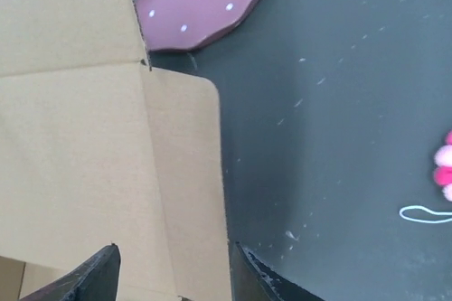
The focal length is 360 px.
Does the box @ <49, 147> lie left or right of the jaws?
Answer: left
Camera distance of the box @ <49, 147> in centimetres?
Answer: 26.4cm
